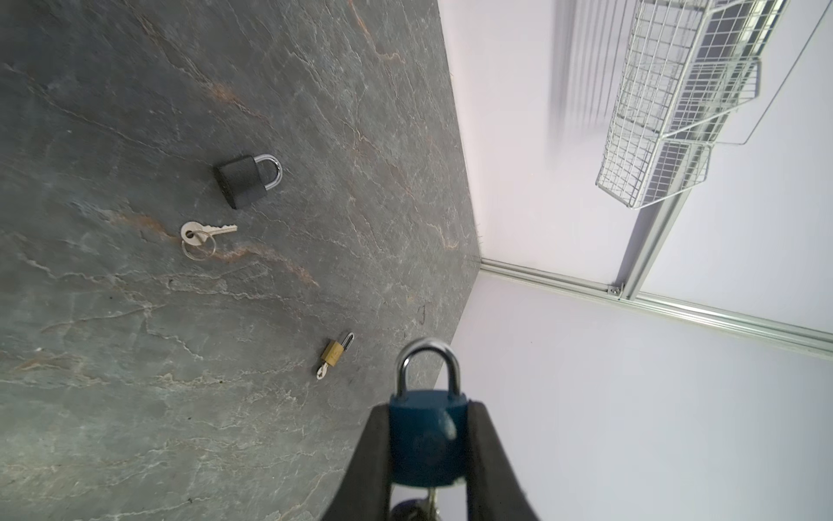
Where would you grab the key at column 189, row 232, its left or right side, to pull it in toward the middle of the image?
right
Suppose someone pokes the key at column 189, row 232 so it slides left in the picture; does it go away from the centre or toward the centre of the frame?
away from the centre
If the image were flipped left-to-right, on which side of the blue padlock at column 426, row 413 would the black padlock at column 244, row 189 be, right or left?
right
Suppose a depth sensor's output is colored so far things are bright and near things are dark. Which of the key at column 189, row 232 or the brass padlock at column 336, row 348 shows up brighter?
the brass padlock
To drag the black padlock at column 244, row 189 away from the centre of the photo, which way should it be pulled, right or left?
left
